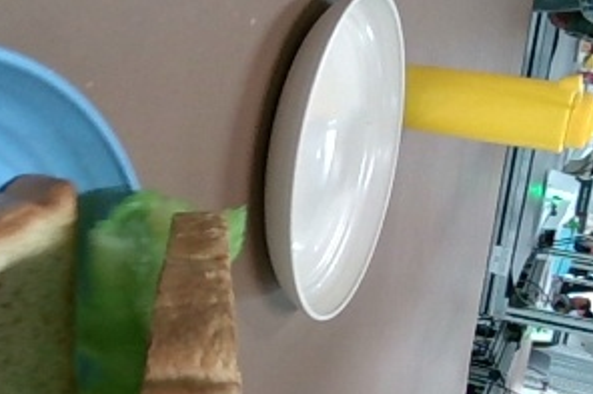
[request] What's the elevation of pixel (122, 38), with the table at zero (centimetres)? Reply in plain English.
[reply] It's 0.0 cm up.
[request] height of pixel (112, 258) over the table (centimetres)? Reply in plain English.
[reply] It's 3.6 cm up.
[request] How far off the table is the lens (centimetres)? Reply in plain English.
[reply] It's 16.3 cm up.
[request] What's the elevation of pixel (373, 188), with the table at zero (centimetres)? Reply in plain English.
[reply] It's 1.6 cm up.
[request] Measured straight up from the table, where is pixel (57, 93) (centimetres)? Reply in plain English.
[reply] Its height is 2.3 cm.
